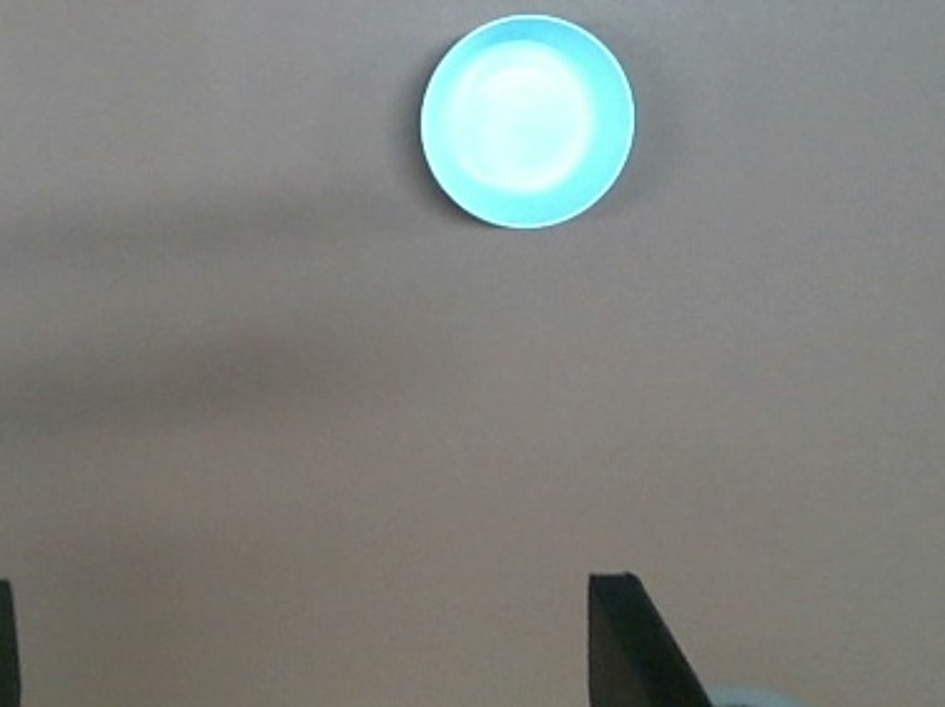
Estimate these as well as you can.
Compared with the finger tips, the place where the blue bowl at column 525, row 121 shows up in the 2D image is higher.
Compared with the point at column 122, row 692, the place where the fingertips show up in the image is higher.
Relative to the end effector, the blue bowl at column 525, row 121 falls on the right.
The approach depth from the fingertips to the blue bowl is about 42.5 centimeters.
